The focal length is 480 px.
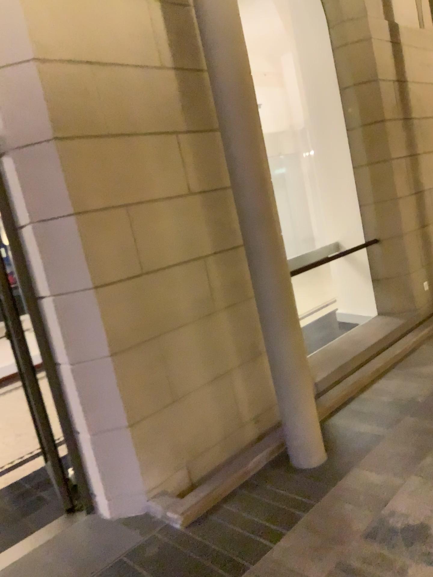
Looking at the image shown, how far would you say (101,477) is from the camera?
8.96 ft

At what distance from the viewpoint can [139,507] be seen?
271cm

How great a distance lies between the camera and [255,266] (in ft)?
8.82

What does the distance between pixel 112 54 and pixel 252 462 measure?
2502 millimetres

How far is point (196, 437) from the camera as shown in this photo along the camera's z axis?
301 cm

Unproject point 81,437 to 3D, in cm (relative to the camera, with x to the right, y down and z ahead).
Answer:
(-76, 88, 274)

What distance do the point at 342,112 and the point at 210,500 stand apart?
3930 mm

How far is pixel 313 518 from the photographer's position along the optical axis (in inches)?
93.3

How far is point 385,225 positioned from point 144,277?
310cm

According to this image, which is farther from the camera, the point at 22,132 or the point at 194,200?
the point at 194,200

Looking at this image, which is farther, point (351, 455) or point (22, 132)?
point (351, 455)

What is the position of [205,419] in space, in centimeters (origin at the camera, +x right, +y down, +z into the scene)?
(-6, 87, 307)

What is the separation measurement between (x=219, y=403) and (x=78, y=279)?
1254 millimetres

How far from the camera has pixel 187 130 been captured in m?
3.08

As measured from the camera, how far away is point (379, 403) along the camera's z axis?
3.39m

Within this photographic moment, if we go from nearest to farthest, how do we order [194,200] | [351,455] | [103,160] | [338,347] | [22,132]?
1. [22,132]
2. [103,160]
3. [351,455]
4. [194,200]
5. [338,347]

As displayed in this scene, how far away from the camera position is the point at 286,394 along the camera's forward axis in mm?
2799

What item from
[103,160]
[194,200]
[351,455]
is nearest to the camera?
[103,160]

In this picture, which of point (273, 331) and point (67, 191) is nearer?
point (67, 191)

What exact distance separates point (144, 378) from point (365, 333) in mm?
2662

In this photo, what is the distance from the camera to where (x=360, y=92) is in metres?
4.78

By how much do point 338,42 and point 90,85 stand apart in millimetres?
3128

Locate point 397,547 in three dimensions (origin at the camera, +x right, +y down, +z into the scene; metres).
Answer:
(0.78, 1.14, 2.08)
